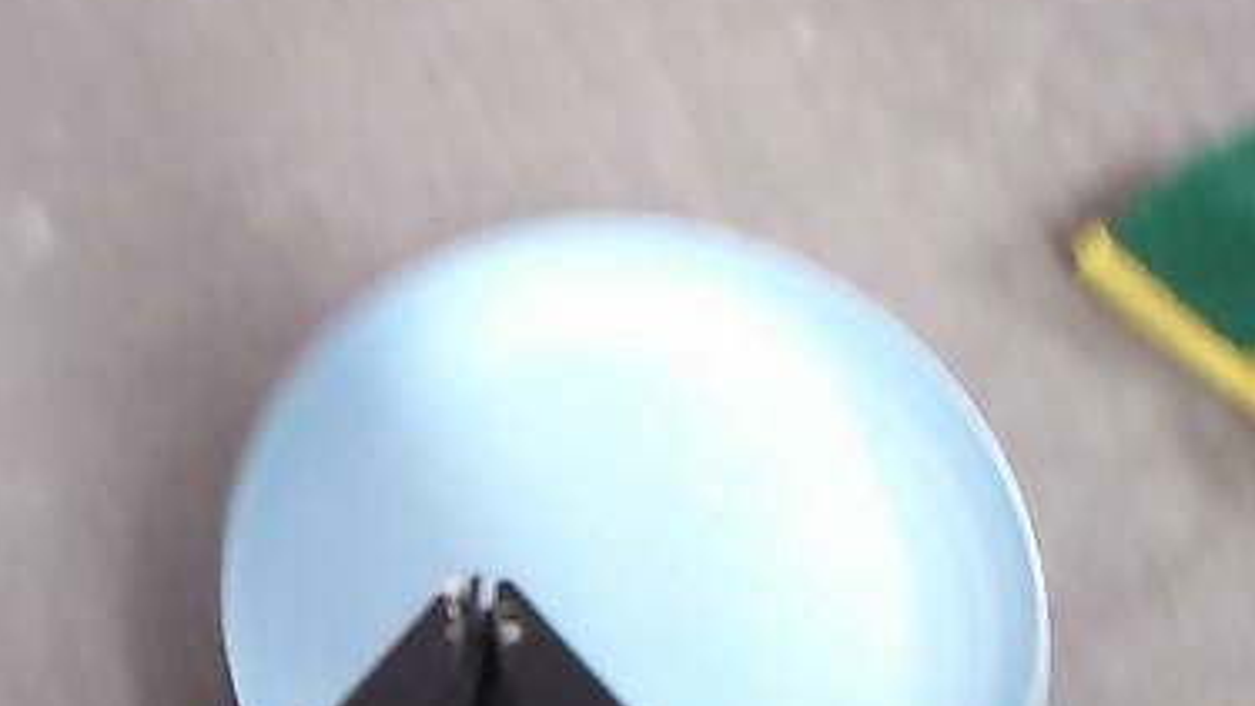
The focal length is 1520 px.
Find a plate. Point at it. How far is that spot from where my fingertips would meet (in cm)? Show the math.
Where the fingertips would meet: pixel (479, 633), depth ≈ 13.3 cm
Plate: pixel (637, 416), depth ≈ 42.0 cm
Ahead = object depth − fingertip depth = 42.0 − 13.3 = 28.7 cm
Right of the fingertips ≈ 4.4 cm
Down from the fingertips ≈ -0.2 cm
Distance = √(ahead² + right² + down²) = √(28.7² + 4.4² + (-0.2)²) = 29.0 cm
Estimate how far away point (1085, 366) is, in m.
0.434
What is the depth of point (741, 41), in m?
0.505
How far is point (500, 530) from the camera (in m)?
0.402
